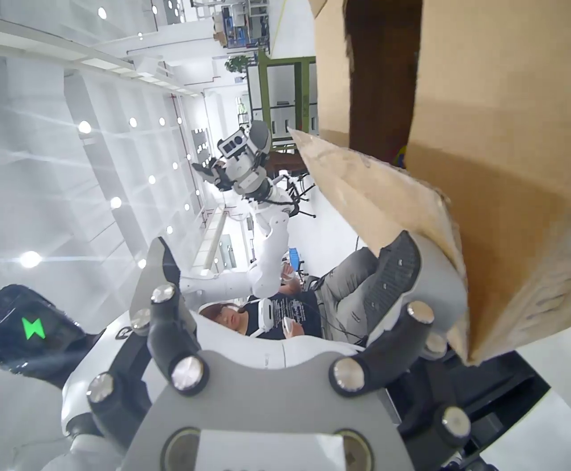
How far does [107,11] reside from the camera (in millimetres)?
5160

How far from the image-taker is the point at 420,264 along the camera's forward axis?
72mm

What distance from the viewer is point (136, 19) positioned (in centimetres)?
571.2

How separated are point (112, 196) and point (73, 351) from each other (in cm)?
684.7

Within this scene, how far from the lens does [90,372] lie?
1.197 feet

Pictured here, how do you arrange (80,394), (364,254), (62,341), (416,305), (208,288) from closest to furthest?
1. (416,305)
2. (80,394)
3. (62,341)
4. (208,288)
5. (364,254)

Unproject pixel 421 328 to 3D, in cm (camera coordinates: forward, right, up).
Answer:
(6.1, 4.3, -3.1)

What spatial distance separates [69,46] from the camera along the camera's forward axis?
398.4 centimetres

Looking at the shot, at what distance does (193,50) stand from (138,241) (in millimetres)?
5941

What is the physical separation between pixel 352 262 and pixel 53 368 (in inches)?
41.65

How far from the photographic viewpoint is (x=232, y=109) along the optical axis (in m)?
6.912

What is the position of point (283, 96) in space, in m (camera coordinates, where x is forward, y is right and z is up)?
(1.835, 0.049, 1.143)

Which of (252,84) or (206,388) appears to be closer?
(206,388)

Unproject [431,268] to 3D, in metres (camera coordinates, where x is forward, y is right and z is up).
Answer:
(0.071, 0.053, -0.015)

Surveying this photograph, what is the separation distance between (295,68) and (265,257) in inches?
65.77

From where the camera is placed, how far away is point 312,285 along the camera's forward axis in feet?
4.115

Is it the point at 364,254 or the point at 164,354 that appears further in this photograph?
the point at 364,254

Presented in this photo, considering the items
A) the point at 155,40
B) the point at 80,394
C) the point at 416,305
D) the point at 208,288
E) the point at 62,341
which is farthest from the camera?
the point at 155,40

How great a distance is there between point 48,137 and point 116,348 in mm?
5900

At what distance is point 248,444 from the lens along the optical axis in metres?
0.045

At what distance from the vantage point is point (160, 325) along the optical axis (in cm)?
7.0

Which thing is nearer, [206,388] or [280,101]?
[206,388]

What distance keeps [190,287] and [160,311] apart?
61.5 centimetres
